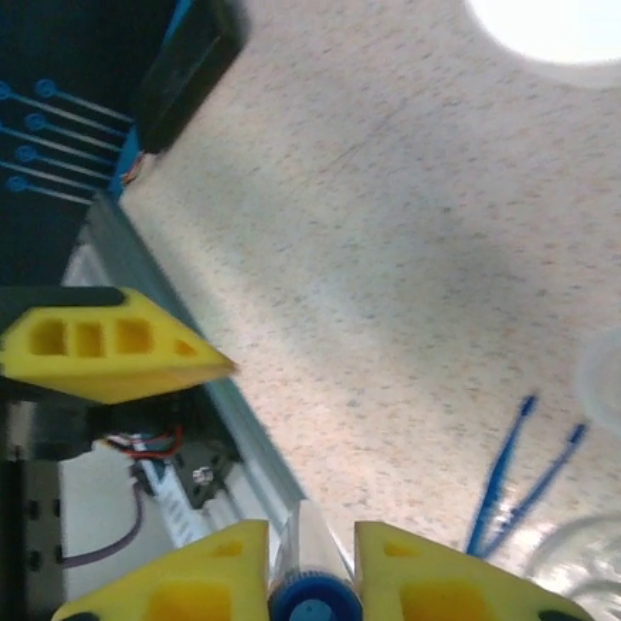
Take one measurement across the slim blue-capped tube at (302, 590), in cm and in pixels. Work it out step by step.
Physical size ≈ 1.1 cm
Edges: (271, 590), (353, 590)
Apparent size = 353 − 271 = 82 px
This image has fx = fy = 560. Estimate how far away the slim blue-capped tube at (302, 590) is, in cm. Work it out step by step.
Depth = focal length × physical size / apparent size = 560 × 1.1 / 82 = 7.5 cm
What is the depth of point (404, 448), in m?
0.307
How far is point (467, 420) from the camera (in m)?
0.281
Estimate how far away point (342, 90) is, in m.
0.370
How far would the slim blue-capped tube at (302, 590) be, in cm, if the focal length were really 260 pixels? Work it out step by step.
Depth = focal length × physical size / apparent size = 260 × 1.1 / 82 = 3.5 cm
